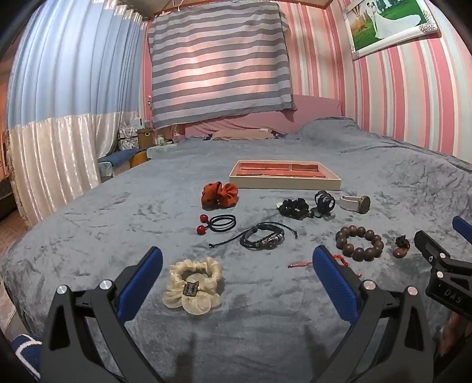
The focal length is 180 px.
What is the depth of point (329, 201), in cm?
33.0
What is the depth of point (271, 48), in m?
1.62
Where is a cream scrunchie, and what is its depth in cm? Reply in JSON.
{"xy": [192, 289], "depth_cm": 17.7}
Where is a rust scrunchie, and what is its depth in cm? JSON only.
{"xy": [219, 194], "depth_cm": 38.4}
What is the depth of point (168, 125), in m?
2.06
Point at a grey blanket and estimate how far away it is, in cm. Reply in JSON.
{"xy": [88, 235], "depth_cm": 28.5}
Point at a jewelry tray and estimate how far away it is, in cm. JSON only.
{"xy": [283, 183], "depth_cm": 49.1}
